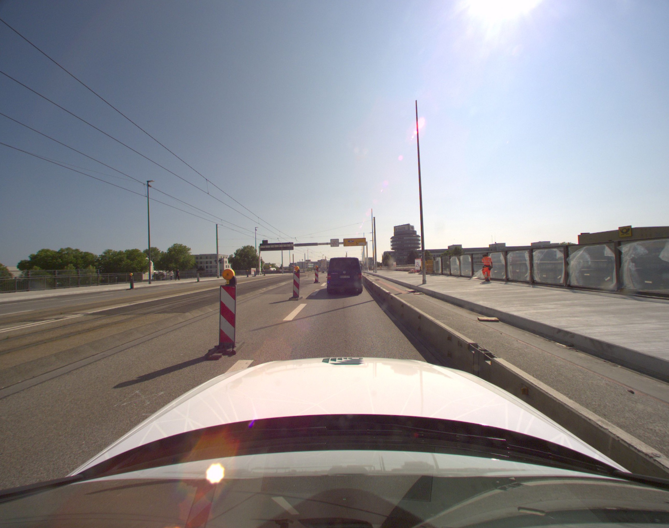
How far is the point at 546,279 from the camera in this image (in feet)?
39.6

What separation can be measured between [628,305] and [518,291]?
3752 millimetres

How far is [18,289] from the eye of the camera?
21162mm

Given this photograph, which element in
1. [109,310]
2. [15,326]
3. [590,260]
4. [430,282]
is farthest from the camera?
[430,282]

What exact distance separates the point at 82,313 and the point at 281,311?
19.8ft

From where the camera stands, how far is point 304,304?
32.1ft

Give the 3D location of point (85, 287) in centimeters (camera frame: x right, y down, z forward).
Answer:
(-2655, 260, 2616)

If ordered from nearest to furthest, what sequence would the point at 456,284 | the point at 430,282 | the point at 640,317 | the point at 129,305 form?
the point at 640,317
the point at 129,305
the point at 456,284
the point at 430,282

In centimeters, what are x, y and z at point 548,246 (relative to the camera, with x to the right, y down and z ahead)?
(984, -73, 1177)

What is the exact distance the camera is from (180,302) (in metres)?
10.0

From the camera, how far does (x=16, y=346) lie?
14.7 ft

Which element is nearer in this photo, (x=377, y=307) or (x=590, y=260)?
(x=377, y=307)

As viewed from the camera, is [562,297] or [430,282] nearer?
[562,297]

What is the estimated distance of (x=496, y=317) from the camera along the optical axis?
281 inches

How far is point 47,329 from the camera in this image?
5.75 meters

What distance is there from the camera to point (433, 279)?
19260mm

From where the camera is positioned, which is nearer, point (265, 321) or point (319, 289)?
point (265, 321)

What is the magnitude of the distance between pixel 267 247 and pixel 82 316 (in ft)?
199

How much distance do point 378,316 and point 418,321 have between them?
2156 mm

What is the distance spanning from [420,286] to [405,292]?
1318 mm

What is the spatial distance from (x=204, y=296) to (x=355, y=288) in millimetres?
7181

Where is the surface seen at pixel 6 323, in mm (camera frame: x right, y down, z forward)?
(-9000, 1626, 6775)

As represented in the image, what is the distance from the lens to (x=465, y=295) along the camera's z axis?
33.1 ft
